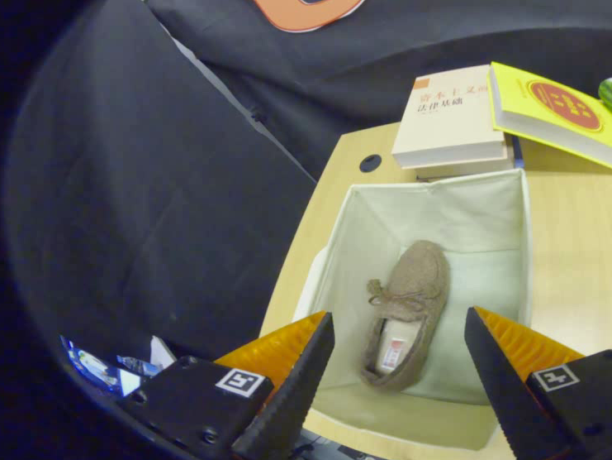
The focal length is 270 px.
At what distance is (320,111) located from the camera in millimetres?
730

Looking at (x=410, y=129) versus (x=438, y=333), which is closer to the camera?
(x=438, y=333)

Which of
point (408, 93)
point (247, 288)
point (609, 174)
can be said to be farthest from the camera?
point (247, 288)

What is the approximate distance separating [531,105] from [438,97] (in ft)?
0.620

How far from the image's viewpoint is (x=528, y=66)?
1.015ft

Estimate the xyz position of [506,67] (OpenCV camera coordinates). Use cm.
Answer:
(30.6, -31.6, 26.4)

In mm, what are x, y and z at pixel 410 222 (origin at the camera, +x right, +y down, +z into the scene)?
(125, -10, 302)

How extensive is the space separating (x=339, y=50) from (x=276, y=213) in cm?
63.3

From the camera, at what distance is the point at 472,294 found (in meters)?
0.285

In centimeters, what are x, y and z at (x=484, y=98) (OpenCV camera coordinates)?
(26.4, -24.1, 29.8)

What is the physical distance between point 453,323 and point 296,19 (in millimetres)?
819

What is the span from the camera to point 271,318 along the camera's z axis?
51.7cm

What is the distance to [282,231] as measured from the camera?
0.974 m

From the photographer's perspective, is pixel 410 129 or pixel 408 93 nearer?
pixel 410 129

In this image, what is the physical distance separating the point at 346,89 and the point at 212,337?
1.009m

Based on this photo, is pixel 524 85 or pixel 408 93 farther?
pixel 408 93

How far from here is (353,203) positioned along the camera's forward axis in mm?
286

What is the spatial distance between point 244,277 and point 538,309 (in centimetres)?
85.2

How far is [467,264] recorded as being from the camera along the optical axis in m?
0.308

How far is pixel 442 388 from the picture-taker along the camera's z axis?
249 mm

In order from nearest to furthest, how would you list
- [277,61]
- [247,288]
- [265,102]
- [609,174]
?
[609,174]
[277,61]
[265,102]
[247,288]

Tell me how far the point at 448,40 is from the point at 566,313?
2.060ft

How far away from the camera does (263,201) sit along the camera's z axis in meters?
0.914
